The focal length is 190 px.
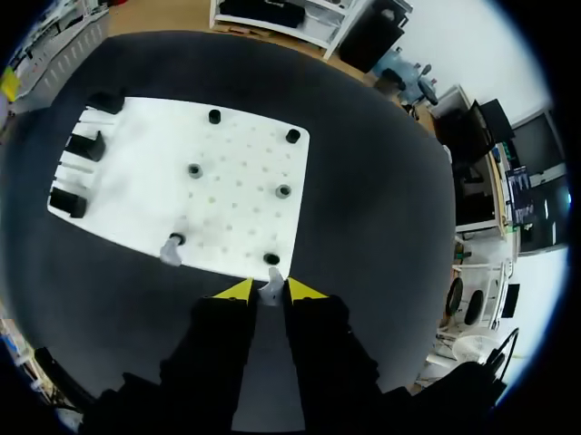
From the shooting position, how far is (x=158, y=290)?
0.448 feet

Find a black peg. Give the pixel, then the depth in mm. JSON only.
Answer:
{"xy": [271, 258], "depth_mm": 154}

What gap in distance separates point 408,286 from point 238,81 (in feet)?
1.168

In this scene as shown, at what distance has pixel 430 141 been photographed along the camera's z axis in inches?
11.58

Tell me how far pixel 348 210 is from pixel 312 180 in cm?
5.1

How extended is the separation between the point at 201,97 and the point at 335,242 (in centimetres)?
21.5

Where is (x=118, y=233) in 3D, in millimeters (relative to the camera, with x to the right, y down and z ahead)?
(-145, 20, 129)

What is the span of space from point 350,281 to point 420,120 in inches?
92.54

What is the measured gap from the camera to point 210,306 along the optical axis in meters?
0.080

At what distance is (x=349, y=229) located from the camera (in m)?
0.196

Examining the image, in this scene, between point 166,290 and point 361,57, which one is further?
point 361,57

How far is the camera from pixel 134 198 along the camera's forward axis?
0.453 feet

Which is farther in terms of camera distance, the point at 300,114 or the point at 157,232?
the point at 300,114

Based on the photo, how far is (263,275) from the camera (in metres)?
0.160

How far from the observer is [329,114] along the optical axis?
0.217m

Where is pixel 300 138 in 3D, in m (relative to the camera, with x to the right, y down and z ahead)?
(0.023, -0.078, 0.192)

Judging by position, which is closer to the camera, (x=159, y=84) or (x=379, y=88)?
(x=159, y=84)

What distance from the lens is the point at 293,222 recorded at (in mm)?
175

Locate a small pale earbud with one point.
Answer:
(270, 288)
